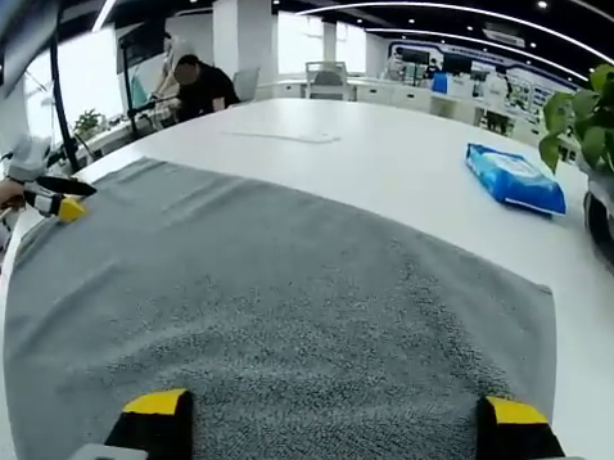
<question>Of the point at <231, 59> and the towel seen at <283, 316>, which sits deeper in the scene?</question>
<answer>the point at <231, 59></answer>
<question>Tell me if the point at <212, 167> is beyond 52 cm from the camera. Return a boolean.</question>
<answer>false</answer>
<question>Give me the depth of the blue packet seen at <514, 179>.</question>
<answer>25.2 cm</answer>
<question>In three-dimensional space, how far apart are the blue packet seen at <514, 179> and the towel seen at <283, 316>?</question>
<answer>30.4 cm</answer>
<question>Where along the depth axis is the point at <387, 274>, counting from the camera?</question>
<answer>16.1 cm</answer>
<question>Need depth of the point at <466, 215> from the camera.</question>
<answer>24.1 cm</answer>
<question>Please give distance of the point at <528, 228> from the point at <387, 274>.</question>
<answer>20.1 cm</answer>
